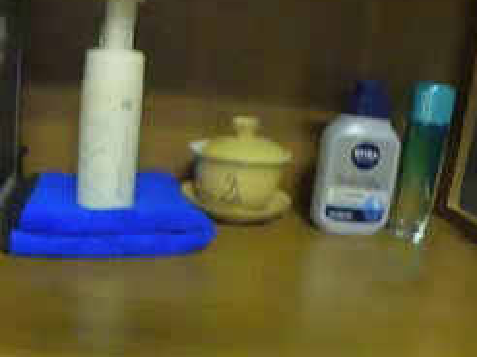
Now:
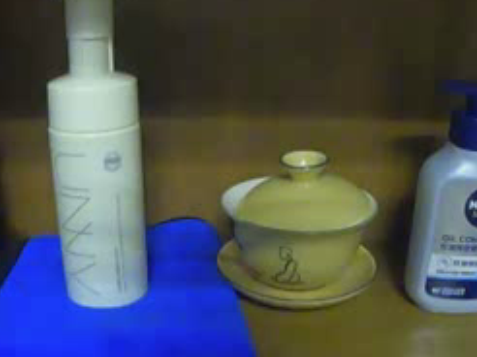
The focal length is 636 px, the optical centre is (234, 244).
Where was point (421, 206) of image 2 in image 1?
[322, 157]
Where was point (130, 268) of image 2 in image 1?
[127, 181]
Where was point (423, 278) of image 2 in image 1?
[323, 206]
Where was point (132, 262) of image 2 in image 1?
[128, 178]
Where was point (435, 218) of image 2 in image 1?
[332, 162]
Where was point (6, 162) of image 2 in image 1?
[25, 117]
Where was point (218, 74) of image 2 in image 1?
[185, 67]
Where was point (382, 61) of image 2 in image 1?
[300, 66]
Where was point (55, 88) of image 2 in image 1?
[91, 54]
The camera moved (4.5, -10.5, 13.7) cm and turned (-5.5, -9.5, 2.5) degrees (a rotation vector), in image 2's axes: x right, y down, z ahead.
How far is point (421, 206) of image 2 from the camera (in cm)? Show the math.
Same point in image 1: (322, 157)
Lens distortion: too large to triangulate
Estimated depth ≈ 30.9 cm
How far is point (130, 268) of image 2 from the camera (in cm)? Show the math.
Same point in image 1: (127, 181)
Lens distortion: too large to triangulate
Estimated depth ≈ 30.1 cm
